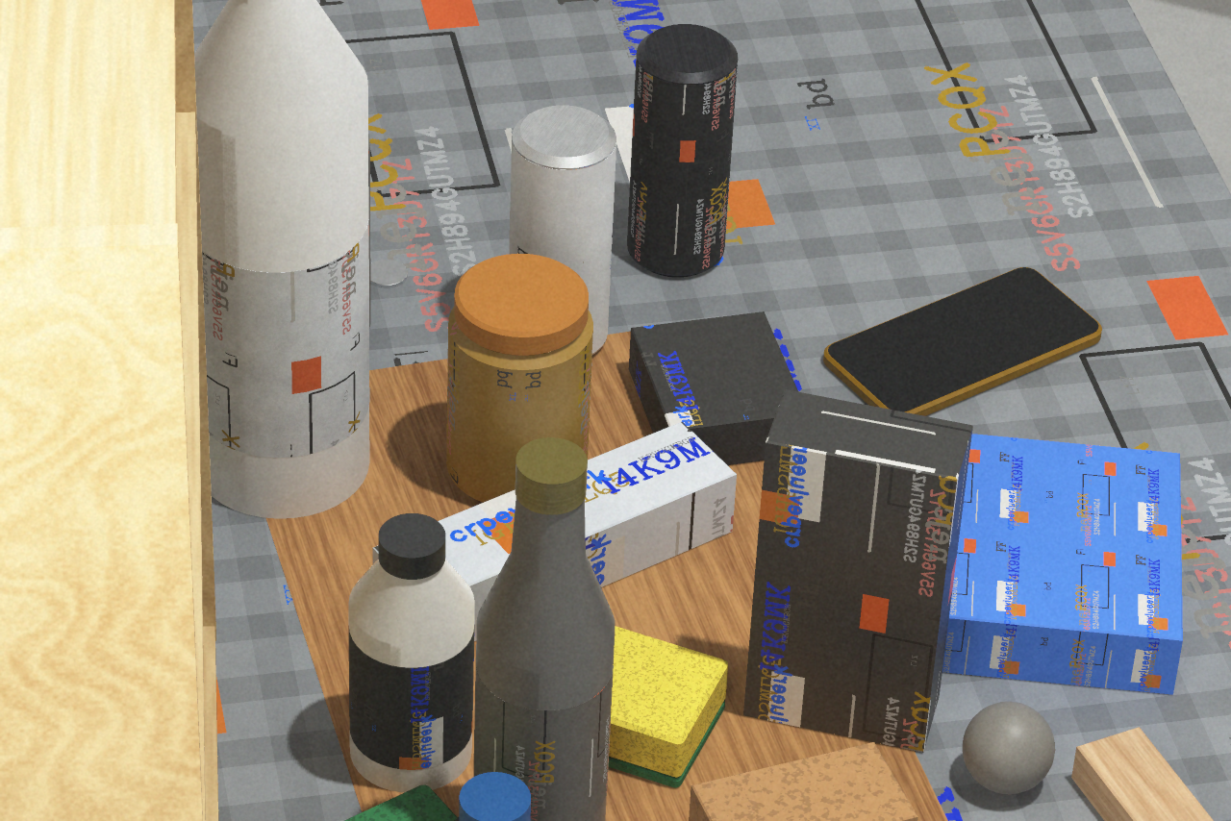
- Where along the depth axis is pixel 802,662, counting from the camera? Round it.
- The distance from the camera to pixel 802,662 comes out to 1.8 m.
- So how far away from us is the bottle at 547,647 in this picture? Round it.
- The depth of the bottle at 547,647 is 1.7 m.
- Find the distance between the box at 713,381 and the camera. Round it.
- Along the camera's viewing axis, the box at 713,381 is 2.0 m out.
- Estimate the camera's range to the can at 566,197. Round it.
- The image puts the can at 566,197 at a depth of 2.0 m.
- Give me the range from the camera to the ball at 1008,747. Round it.
- The ball at 1008,747 sits 1.8 m from the camera.
